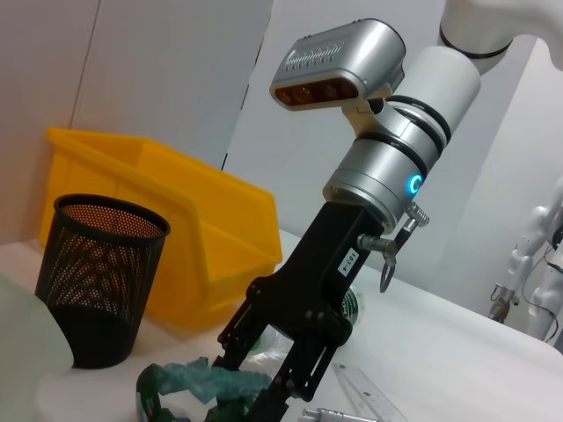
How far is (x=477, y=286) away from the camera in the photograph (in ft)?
7.499

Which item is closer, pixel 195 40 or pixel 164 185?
pixel 164 185

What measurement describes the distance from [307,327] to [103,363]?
0.168 metres

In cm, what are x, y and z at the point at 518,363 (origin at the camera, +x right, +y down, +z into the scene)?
(30.5, 19.0, 68.0)

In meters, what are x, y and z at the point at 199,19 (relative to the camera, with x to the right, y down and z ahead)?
(-0.096, -0.244, 0.680)

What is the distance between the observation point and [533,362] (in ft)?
2.300

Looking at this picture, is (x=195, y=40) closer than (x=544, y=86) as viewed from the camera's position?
Yes

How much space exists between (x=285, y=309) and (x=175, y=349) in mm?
160

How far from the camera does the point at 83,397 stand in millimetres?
354

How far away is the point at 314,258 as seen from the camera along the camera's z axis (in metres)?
0.335

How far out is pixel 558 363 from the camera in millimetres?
731

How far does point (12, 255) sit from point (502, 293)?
2112 mm

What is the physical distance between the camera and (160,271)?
0.471m

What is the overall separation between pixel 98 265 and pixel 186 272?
0.101m

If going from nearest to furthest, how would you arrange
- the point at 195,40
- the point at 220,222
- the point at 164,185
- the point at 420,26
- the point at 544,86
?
the point at 164,185 < the point at 220,222 < the point at 195,40 < the point at 420,26 < the point at 544,86

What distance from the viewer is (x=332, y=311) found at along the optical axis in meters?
0.314

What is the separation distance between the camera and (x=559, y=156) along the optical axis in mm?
2147

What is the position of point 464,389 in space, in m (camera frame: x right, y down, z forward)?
(0.193, 0.182, 0.554)

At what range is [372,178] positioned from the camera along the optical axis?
34.9 cm

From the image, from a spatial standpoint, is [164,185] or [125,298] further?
[164,185]

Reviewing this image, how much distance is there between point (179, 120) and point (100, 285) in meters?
0.398

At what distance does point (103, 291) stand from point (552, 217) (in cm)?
213.6

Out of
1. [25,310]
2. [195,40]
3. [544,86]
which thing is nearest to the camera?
[25,310]
